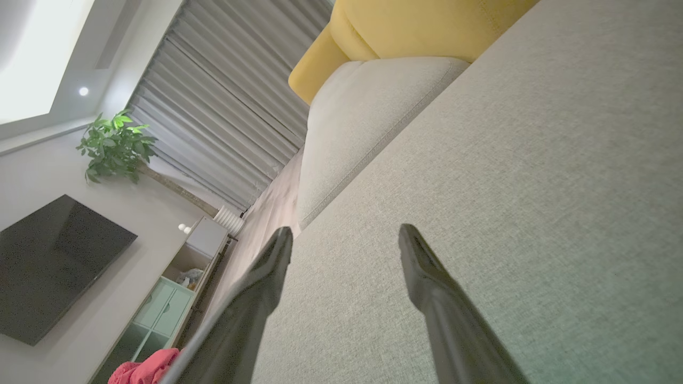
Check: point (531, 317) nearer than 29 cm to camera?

Yes

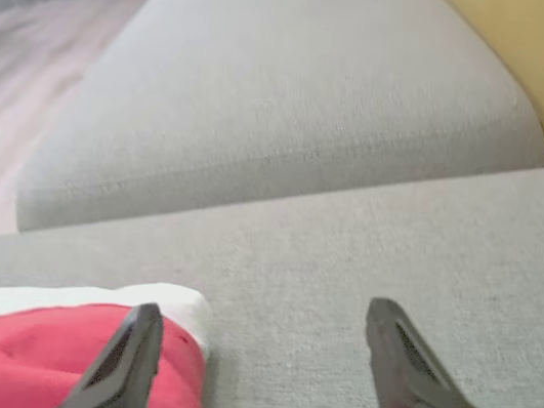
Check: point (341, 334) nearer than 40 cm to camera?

Yes

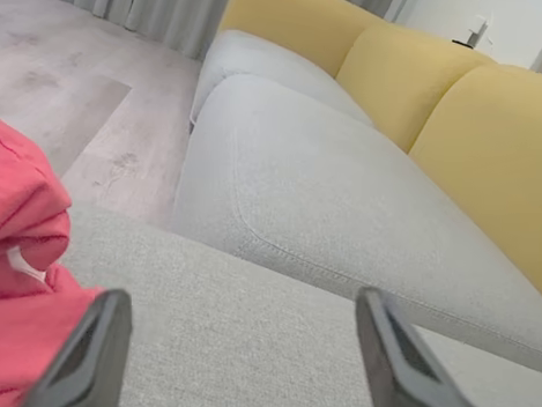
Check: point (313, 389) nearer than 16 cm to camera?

No

